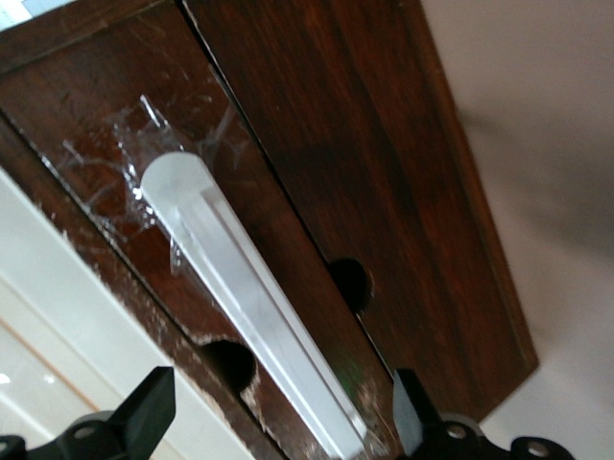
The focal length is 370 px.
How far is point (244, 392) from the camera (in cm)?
22.1
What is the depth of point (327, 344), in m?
0.228
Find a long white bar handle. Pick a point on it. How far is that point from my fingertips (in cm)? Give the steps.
Where the fingertips would meet: at (282, 354), depth ≈ 16.3 cm
Long white bar handle: at (182, 192), depth ≈ 17.0 cm
Ahead = object depth - fingertip depth = 17.0 - 16.3 = 0.7 cm
Right of the fingertips ≈ -4.6 cm
Down from the fingertips ≈ -7.2 cm
Distance = √(ahead² + right² + down²) = √(0.7² + (-4.6)² + (-7.2)²) = 8.6 cm
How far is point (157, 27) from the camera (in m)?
0.154
